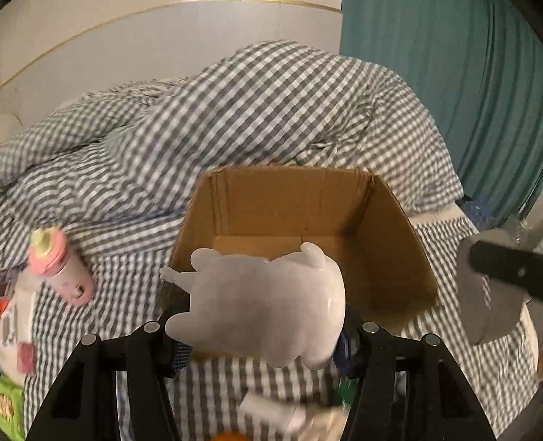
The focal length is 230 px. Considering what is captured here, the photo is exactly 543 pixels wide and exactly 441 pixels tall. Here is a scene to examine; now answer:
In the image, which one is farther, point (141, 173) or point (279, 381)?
point (141, 173)

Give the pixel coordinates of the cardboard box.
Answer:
(397, 253)

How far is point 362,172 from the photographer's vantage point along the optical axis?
0.312 m

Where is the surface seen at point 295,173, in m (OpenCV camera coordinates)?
(0.034, -0.065, 0.311)

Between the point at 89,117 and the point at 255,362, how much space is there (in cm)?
51.4

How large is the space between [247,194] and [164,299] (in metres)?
0.201

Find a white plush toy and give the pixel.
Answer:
(261, 305)

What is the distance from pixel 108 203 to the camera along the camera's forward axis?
28.2 centimetres

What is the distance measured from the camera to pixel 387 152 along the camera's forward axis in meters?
0.344

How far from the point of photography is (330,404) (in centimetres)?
20.9

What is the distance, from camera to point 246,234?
15.34 inches

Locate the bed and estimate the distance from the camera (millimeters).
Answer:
(397, 121), 363 millimeters

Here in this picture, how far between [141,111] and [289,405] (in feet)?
1.873

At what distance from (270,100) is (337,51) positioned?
1.008 m

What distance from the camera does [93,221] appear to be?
0.299 m

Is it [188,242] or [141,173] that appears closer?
[188,242]

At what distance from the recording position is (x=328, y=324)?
76 millimetres

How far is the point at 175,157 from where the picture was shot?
0.927 ft

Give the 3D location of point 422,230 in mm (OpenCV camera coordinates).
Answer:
(335, 20, 421)
